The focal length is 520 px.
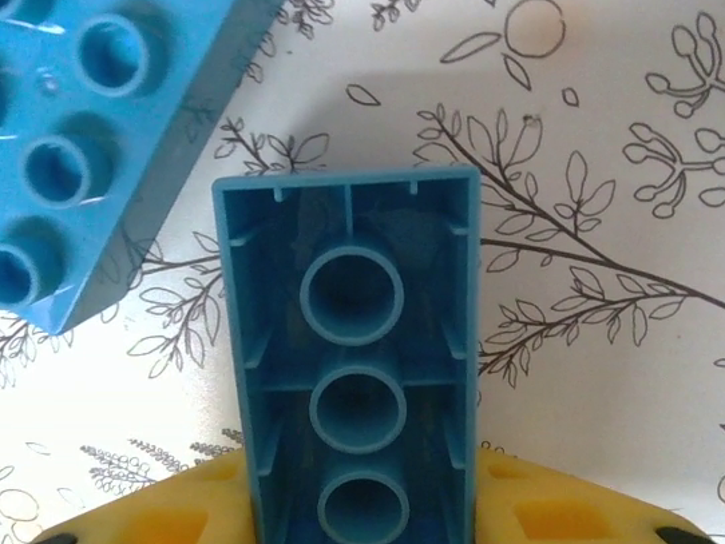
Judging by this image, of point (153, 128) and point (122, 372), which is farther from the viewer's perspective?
point (122, 372)

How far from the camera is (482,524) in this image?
0.069 metres

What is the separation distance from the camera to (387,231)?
8.5 cm

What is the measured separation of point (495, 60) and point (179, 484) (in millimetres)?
80

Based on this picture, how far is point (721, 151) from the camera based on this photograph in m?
0.082

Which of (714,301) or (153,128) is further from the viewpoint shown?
(714,301)

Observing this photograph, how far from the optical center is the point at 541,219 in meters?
0.086

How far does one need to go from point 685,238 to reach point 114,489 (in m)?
0.115

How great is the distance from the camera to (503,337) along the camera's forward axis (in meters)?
0.091

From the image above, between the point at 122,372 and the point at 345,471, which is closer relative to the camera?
the point at 345,471

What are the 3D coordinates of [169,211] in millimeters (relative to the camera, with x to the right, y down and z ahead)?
(-33, -10, 88)

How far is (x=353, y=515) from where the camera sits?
0.263ft

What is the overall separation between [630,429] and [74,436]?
0.105 meters

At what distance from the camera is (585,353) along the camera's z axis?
0.091 meters

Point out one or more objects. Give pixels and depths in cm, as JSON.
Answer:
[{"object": "blue lego", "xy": [351, 356], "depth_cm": 7.5}]

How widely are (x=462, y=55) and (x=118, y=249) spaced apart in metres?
0.059

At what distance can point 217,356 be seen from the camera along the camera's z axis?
94 mm

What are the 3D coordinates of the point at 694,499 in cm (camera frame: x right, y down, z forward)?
(6.2, 4.2, 9.7)
